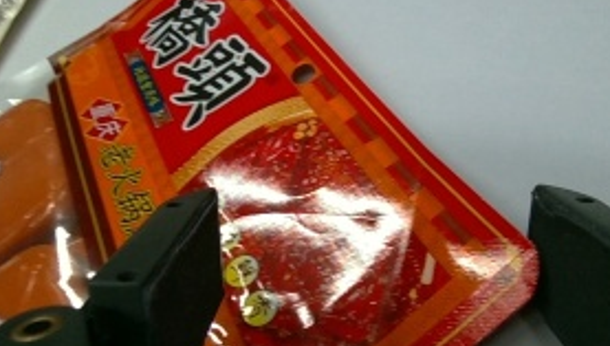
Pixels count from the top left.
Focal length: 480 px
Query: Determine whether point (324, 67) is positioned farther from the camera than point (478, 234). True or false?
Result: True
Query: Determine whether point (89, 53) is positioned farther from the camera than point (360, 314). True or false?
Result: True
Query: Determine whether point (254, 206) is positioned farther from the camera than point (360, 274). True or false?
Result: True
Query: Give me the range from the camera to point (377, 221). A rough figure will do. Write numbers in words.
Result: Eleven centimetres
